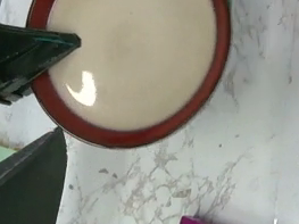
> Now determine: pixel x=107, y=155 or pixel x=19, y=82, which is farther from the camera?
pixel x=107, y=155
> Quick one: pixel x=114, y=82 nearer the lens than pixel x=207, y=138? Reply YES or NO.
YES
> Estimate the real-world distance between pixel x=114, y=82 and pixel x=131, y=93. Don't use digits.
two centimetres
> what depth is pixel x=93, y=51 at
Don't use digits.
forty-four centimetres
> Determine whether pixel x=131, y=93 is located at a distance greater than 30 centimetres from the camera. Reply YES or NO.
YES
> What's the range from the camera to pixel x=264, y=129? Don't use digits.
forty-seven centimetres
